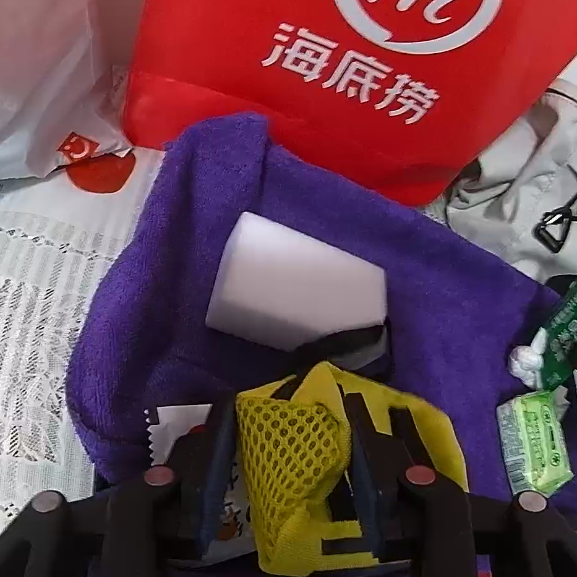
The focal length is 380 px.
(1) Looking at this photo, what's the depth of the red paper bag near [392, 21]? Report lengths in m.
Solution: Around 0.138m
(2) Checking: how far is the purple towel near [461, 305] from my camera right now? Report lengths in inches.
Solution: Around 10.2in
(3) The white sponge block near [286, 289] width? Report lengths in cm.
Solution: Around 5.3cm
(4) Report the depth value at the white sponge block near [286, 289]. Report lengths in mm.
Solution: Around 161mm
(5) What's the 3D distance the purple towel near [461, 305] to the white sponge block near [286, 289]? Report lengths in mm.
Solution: Around 161mm
